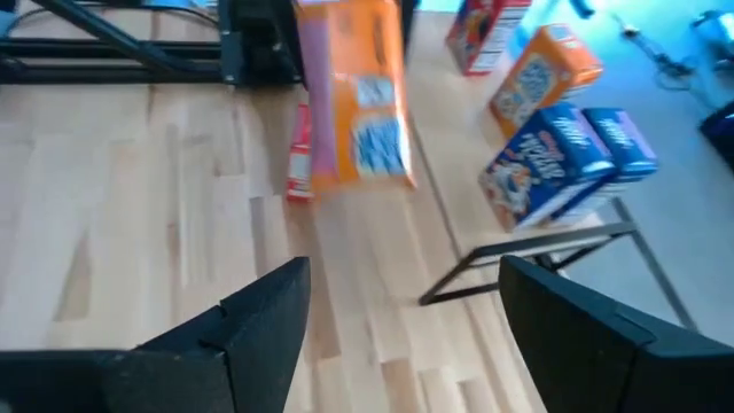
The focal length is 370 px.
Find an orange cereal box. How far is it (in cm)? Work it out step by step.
Position in the image: (350, 36)
Opposite edges: (309, 99), (403, 91)
Span in the image = sqrt((403 - 309)**2 + (99 - 91)**2) = 94 px
Real span ~ 3.5 cm
Distance = focal length * real span / span in the image = 370 * 3.5 / 94 = 13.8 cm
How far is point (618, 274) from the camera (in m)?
1.69
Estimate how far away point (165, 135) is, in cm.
54.2
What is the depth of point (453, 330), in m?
0.50
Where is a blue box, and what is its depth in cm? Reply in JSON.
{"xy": [554, 160], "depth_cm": 32.8}
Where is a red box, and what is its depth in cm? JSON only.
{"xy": [485, 29], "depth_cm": 46.3}
